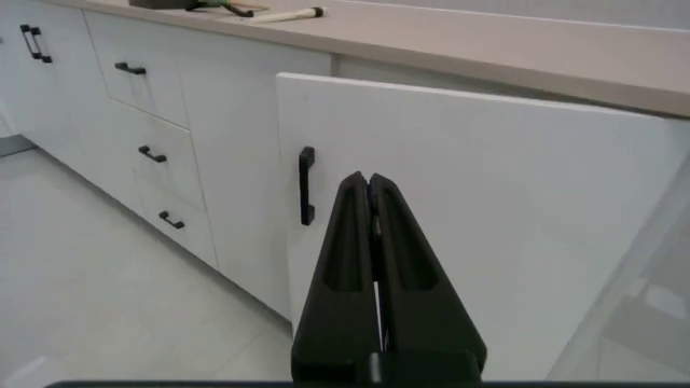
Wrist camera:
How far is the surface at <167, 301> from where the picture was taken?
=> 41.1 in.
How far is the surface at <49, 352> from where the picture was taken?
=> 35.8 in.
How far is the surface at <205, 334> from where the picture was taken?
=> 37.5 in.
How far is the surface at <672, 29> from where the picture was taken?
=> 26.9 in.
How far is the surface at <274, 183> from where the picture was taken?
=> 26.9 in.
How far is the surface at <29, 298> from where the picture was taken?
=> 41.6 in.
